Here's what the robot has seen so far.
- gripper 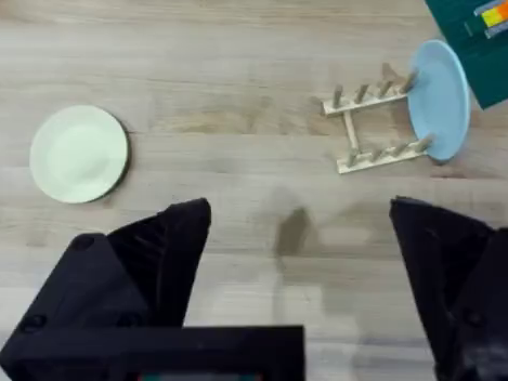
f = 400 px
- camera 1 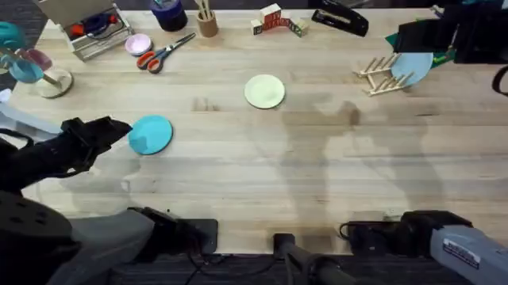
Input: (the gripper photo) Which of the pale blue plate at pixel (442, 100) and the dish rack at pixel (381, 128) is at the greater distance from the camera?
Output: The dish rack.
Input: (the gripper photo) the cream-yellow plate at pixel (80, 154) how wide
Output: 12.0 cm.
